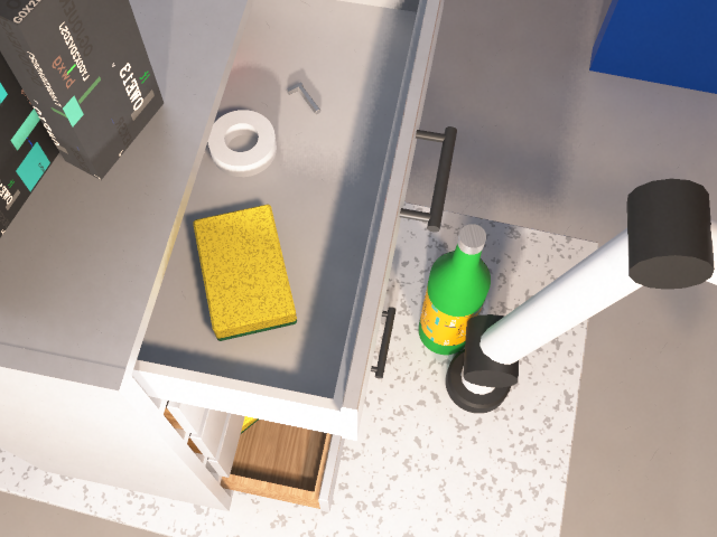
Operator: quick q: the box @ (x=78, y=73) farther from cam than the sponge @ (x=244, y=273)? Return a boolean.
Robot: False
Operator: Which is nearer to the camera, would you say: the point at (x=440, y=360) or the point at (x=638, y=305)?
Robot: The nearer to the camera, of the point at (x=440, y=360) and the point at (x=638, y=305), is the point at (x=440, y=360).
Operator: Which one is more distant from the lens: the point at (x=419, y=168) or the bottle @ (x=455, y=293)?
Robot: Between the bottle @ (x=455, y=293) and the point at (x=419, y=168), the one that lies farther from the camera is the point at (x=419, y=168).
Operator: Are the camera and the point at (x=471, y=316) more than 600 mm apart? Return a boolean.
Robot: True
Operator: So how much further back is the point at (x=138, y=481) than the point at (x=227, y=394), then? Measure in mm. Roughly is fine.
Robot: From the camera, the point at (x=138, y=481) is more distant than the point at (x=227, y=394) by 373 mm.
